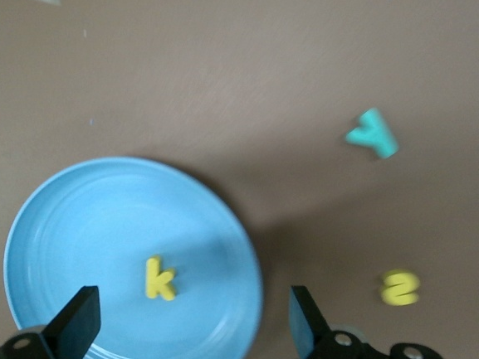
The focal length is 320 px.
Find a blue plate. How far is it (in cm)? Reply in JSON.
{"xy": [89, 229], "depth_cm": 25.5}
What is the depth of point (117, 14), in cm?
23.8
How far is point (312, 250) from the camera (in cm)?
24.2
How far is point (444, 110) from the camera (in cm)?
21.8
